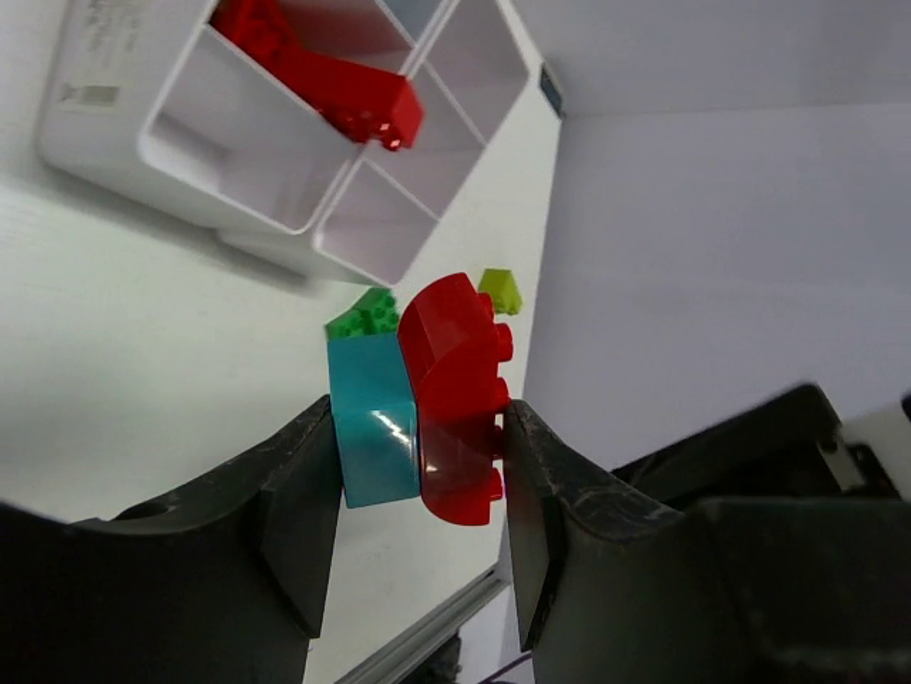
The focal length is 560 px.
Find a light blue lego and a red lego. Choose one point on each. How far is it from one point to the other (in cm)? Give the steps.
Light blue lego: at (375, 413), depth ≈ 12.7 cm
Red lego: at (453, 345), depth ≈ 12.6 cm
Gap across the image ≈ 2.4 cm
Depth gap = 12.7 - 12.6 = 0.1 cm
Total distance = √(gap across the image² + depth gap²) = √(2.4² + 0.1²) = 2.4 cm
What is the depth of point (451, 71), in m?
0.351
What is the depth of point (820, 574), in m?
0.031
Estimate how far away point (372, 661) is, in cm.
54.3
